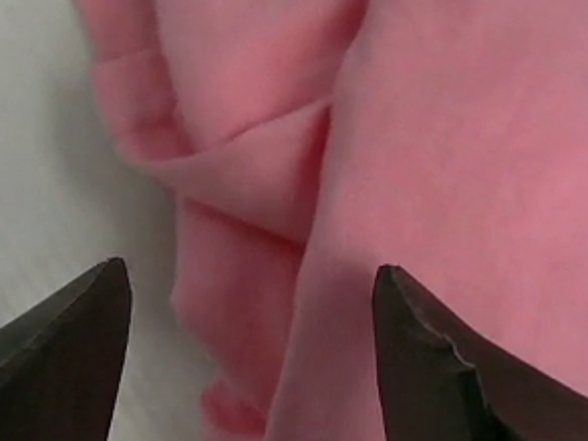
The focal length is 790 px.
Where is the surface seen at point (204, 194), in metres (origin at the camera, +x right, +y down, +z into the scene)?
(-0.020, -0.006, 0.175)

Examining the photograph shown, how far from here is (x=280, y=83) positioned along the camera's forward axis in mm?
175

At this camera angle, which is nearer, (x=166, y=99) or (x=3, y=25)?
(x=166, y=99)

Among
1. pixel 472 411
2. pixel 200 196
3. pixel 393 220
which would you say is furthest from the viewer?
pixel 200 196

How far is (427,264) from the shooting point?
0.155 m

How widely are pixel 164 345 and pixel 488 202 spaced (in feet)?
0.367

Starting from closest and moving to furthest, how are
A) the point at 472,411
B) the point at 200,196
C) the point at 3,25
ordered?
the point at 472,411, the point at 200,196, the point at 3,25

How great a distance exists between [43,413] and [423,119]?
0.095m

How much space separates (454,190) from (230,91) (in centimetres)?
5.3

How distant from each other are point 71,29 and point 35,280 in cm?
7.2

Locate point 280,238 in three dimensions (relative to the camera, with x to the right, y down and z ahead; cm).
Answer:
(-0.3, 0.4, 17.8)

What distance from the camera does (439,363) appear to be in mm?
99

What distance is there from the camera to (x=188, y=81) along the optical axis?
0.175 metres

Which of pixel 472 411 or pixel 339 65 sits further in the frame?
pixel 339 65

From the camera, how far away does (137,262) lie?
227 millimetres

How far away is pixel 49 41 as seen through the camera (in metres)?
0.220

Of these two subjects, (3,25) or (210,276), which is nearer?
(210,276)

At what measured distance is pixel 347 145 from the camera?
0.523 ft

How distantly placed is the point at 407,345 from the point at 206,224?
76mm

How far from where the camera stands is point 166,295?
0.229m

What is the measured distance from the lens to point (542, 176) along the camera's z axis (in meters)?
0.162

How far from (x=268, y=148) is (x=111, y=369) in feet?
0.190

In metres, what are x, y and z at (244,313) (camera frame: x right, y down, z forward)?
(-0.011, 0.021, 0.180)
